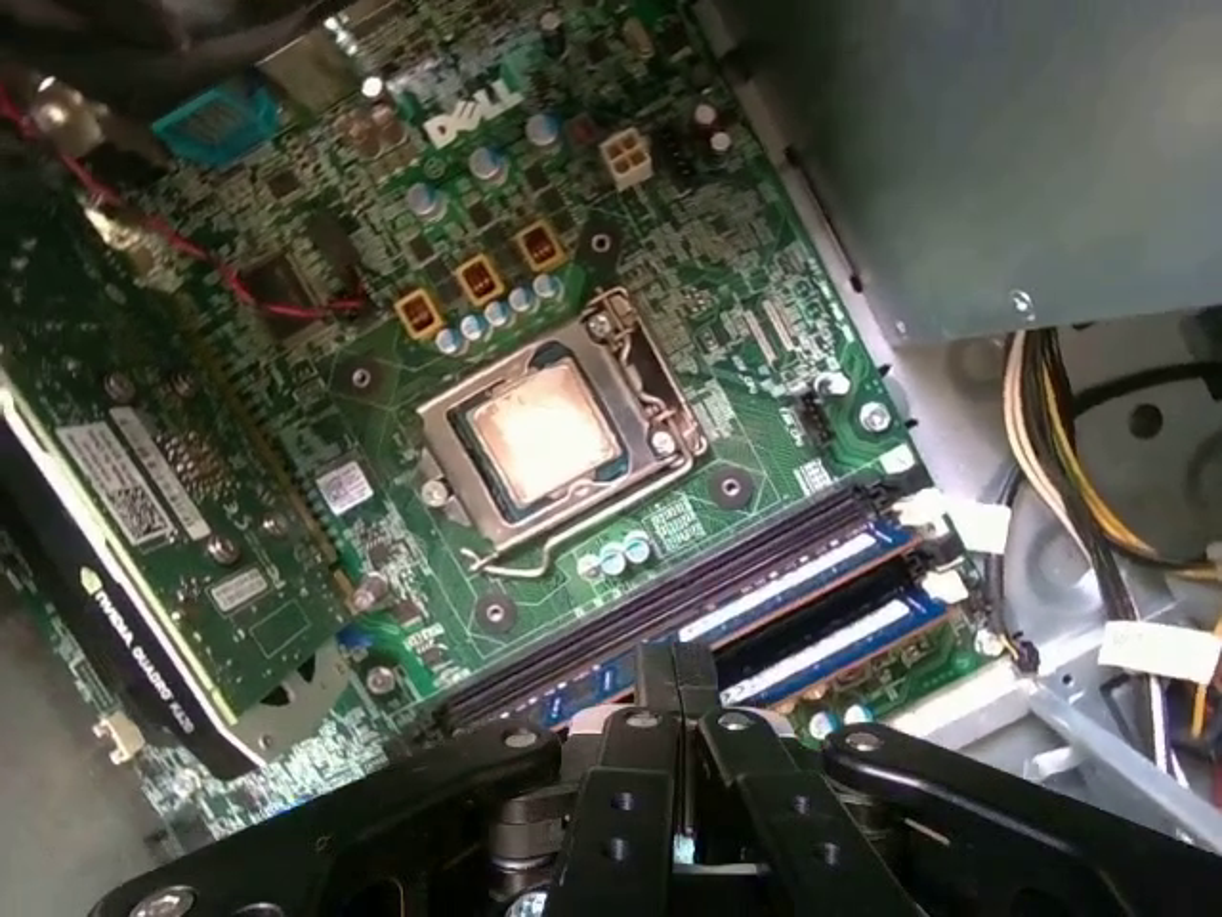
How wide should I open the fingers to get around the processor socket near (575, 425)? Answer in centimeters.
about 5.1 cm

